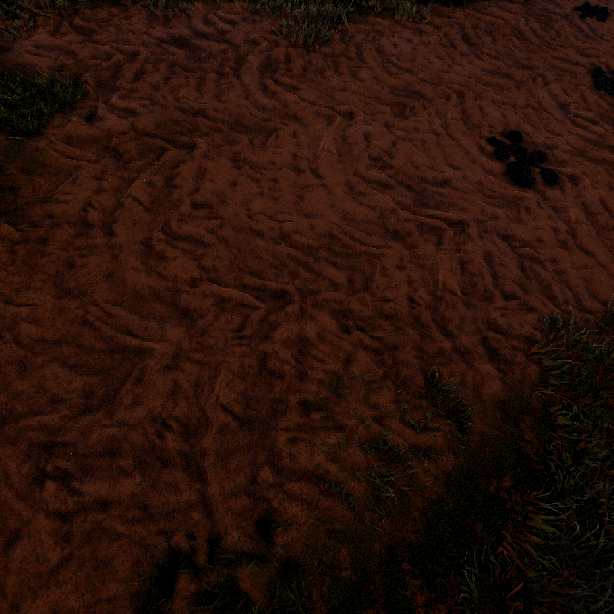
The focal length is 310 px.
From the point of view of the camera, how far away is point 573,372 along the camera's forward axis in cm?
165

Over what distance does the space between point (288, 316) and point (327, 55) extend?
3.14 m

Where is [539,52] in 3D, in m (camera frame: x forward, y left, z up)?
(4.03, -3.01, 3.29)

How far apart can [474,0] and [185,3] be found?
442 centimetres

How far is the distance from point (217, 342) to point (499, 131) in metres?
3.19

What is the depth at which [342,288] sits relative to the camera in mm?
1757

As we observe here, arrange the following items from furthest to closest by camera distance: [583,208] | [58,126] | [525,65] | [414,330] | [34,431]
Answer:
1. [525,65]
2. [583,208]
3. [58,126]
4. [414,330]
5. [34,431]

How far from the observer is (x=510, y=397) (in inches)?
60.7

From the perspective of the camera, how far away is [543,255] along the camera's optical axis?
6.85ft

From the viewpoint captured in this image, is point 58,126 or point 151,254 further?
point 58,126

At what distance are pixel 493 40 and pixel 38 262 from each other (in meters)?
5.61

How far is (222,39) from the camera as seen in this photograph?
3146 mm

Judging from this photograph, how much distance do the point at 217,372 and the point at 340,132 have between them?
217 centimetres

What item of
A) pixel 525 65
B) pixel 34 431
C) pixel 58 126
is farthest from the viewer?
pixel 525 65

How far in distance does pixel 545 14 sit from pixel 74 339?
764 cm

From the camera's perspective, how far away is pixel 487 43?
12.9ft

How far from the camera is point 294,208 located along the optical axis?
2052 mm

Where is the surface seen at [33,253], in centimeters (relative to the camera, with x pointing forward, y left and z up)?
(163, 145, 28)

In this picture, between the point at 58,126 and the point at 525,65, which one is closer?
the point at 58,126

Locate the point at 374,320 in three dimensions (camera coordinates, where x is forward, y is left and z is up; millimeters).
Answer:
(1686, -368, -75)

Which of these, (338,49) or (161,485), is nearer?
(161,485)

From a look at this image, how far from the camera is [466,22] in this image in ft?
13.8

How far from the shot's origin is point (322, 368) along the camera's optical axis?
1.48 m
